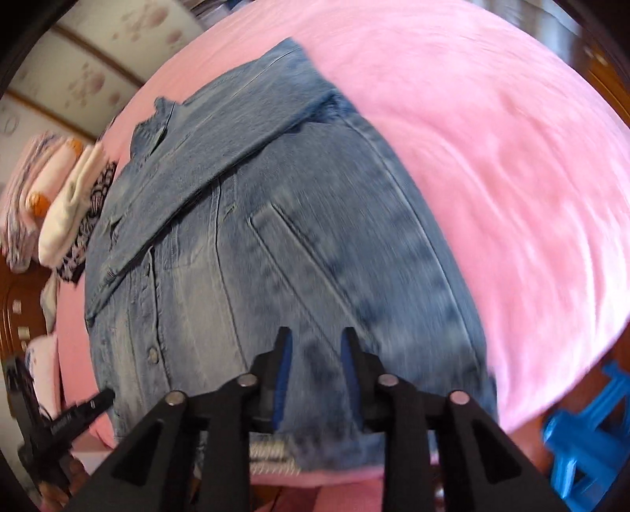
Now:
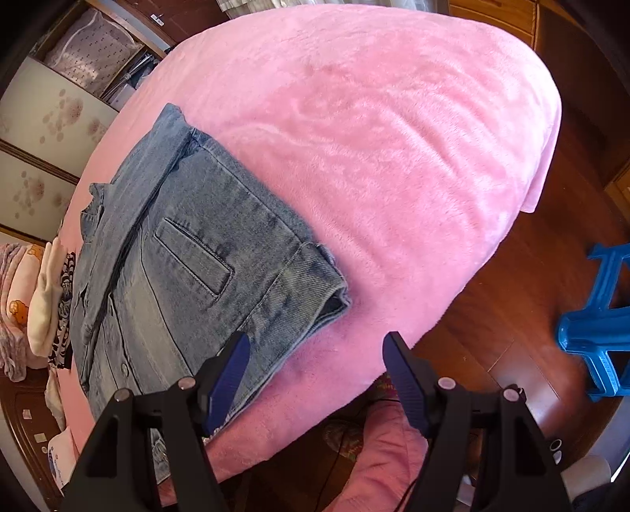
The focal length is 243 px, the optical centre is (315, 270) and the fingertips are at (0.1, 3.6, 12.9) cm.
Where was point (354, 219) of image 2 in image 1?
[522, 350]
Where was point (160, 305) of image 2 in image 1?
[237, 326]
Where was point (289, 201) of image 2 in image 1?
[475, 299]
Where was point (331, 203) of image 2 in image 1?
[514, 325]
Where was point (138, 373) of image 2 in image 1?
[173, 372]
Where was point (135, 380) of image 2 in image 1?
[167, 375]
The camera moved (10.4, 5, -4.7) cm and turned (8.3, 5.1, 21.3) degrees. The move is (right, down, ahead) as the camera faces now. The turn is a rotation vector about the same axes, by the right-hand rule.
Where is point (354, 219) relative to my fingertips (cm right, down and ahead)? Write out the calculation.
In image 1: (522, 350)
Lens distortion: too large to triangulate
Depth ~ 15.6 cm
Right of the camera ~ 2.6 cm
Down from the camera ~ -3.4 cm
From the fingertips = (right, down, depth) - fingertips = (2.6, -3.4, 15.6) - (0.1, 3.6, 12.9) = (2.5, -7.0, 2.7) cm
Between the fingers? no
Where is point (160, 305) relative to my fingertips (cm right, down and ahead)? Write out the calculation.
In image 1: (237, 326)
Lens distortion: noticeable, but triangulation still works here
Without the rotation = (237, 326) rotated by (-8.3, -5.1, -21.3) degrees = (243, 398)
Shift in y = 398 - 305 = 93 px
Pixels from centre = 398 - 270 = 128 px
Depth = (focal length * move down - pixels from centre * move ahead) / shift = (243 * 5 - 128 * (-4.7)) / 93 = (1215 - (-601.6)) / 93 = 1816.6 / 93 = 19.5 cm
Right of the camera ~ -14.8 cm
Down from the camera ~ 3.4 cm
From the fingertips = (right, down, depth) - fingertips = (-14.8, 3.4, 19.5) - (0.1, 3.6, 12.9) = (-14.9, -0.2, 6.6) cm
Between the fingers? no
